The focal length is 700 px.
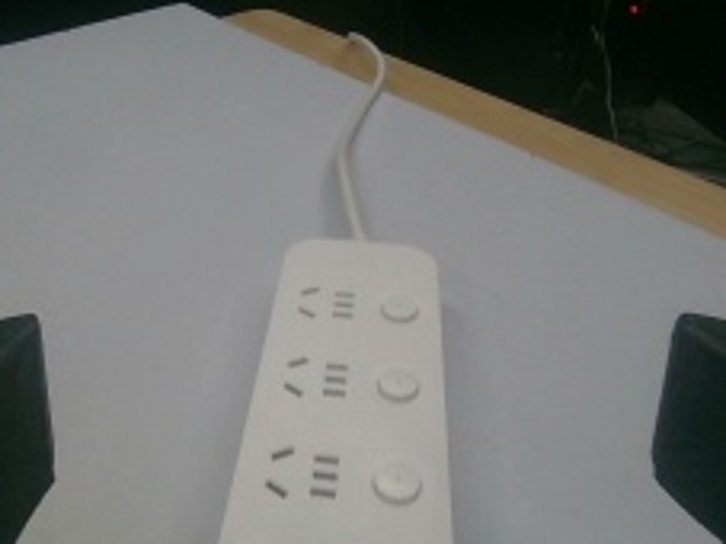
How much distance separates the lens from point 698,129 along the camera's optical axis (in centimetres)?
190.3

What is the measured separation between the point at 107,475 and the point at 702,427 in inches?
8.13

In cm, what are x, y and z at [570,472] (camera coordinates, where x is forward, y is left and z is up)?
(26.6, -7.6, -7.5)

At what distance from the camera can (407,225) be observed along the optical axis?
0.384 metres

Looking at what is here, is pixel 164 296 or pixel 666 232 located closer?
pixel 164 296

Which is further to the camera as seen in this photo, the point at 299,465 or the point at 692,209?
the point at 692,209

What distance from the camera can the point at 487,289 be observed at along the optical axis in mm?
348

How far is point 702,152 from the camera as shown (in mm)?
1804

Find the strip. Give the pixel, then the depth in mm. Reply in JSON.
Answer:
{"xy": [343, 478], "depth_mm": 211}

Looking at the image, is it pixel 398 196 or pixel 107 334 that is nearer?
pixel 107 334

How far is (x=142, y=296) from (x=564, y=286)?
0.670ft

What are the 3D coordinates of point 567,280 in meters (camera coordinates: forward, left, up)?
(0.358, -0.099, -0.004)

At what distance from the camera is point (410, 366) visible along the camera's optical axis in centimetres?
25.3

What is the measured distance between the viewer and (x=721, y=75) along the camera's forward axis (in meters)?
1.704

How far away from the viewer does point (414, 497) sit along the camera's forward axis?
8.13 inches

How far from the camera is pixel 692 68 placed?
1792mm

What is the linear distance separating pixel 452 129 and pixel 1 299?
0.303 metres

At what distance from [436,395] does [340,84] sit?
1.103ft
